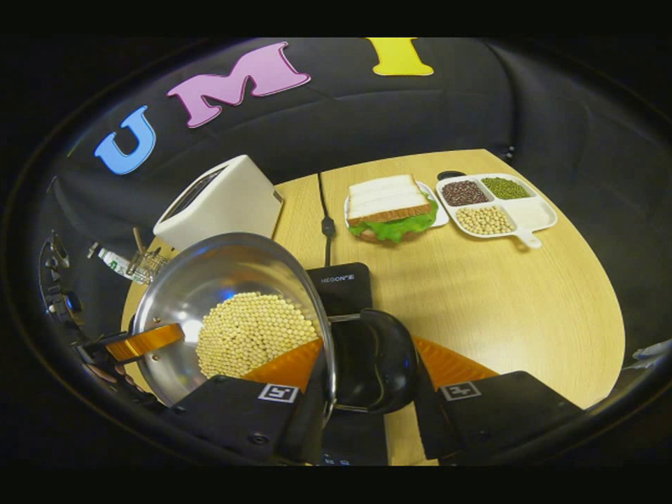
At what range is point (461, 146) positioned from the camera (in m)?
0.473

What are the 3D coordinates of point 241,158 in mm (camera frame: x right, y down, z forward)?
(-163, -178, 288)

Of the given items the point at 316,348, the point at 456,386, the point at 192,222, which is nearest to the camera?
the point at 456,386

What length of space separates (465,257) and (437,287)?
2.03 inches

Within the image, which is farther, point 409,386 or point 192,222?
point 192,222

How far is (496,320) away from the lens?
14.2cm

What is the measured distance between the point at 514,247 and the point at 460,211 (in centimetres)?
8.6

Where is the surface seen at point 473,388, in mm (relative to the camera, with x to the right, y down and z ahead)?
(51, 59, 50)

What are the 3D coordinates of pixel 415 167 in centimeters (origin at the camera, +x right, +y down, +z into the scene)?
(14.2, -18.6, 35.0)

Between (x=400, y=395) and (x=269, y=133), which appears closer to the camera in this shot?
(x=400, y=395)

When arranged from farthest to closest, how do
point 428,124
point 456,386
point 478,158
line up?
point 428,124
point 478,158
point 456,386

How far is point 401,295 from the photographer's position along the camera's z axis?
0.658 ft

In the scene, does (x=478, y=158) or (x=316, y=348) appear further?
(x=478, y=158)

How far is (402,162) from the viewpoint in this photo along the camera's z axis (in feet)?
1.221

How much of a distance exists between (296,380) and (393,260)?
0.595 feet

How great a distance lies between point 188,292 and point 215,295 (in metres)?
0.041

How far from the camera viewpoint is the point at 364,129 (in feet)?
1.571

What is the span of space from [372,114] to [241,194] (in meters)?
0.414

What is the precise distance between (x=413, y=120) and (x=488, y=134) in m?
0.255

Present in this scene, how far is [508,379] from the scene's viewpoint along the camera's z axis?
1.81 inches

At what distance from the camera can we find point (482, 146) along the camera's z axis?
0.453m

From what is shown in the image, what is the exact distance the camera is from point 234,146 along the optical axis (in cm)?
50.1

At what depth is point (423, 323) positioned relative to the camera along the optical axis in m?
0.173
